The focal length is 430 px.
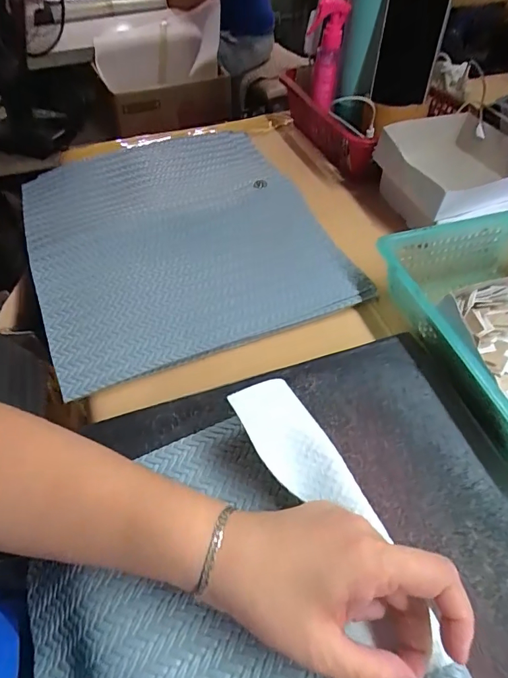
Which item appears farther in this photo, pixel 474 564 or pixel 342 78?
pixel 342 78

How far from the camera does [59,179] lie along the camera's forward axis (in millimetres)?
603

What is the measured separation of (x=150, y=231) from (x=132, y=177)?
0.13m

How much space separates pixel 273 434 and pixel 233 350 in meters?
0.13

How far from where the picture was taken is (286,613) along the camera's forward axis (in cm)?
21.1

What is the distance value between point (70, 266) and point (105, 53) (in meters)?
1.11

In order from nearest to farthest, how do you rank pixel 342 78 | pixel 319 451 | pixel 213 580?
pixel 213 580 < pixel 319 451 < pixel 342 78

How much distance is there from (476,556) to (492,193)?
0.37 metres

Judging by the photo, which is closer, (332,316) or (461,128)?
(332,316)

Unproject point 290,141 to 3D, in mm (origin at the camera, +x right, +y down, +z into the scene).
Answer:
(54, -293, 640)

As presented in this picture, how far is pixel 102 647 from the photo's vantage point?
0.24 m

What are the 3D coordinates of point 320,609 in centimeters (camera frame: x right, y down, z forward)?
(3.3, 13.1, 20.9)

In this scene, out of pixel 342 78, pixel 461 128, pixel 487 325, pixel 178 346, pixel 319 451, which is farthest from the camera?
pixel 342 78

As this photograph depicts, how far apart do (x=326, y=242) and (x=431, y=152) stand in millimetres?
188

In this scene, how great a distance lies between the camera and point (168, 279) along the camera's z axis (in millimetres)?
449

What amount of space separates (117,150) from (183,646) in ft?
1.89

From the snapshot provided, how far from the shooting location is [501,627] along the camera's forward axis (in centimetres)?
24.7

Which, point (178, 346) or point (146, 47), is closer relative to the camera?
point (178, 346)

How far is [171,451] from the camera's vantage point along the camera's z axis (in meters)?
0.32

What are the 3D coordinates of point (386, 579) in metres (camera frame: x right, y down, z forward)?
(0.064, 0.116, 0.208)

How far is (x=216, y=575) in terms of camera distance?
0.22m

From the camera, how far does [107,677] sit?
233mm

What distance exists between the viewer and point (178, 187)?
1.769 ft
